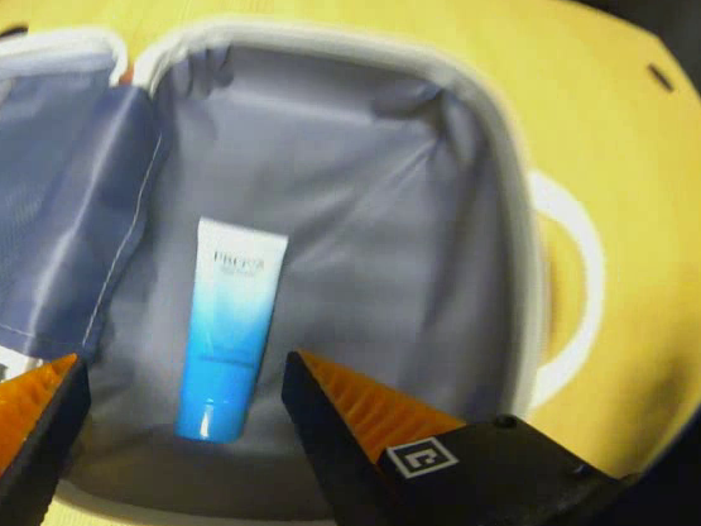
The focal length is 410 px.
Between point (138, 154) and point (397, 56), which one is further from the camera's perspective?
point (397, 56)

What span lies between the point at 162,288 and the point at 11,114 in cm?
17.5

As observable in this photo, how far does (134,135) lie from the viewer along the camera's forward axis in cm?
17.4

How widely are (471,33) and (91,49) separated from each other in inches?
14.39

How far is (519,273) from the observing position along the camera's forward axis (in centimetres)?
18.8

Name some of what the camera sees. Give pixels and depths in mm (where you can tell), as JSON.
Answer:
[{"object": "tube", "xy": [229, 328]}, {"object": "open suitcase", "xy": [195, 243], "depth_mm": 210}]

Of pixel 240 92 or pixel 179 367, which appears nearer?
pixel 179 367

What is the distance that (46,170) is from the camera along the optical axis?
17.2 centimetres

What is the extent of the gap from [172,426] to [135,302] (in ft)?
0.251

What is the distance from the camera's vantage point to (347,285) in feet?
0.728

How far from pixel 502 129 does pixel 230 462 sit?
0.236 metres

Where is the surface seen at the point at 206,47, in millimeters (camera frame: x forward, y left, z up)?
(209, 81, 154)

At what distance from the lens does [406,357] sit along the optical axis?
21.2 cm

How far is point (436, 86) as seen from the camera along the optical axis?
236mm

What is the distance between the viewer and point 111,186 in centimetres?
16.1

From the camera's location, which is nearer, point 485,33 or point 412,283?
point 412,283

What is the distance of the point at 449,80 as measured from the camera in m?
0.228

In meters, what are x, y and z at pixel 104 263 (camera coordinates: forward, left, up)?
(0.162, 0.112, -0.003)
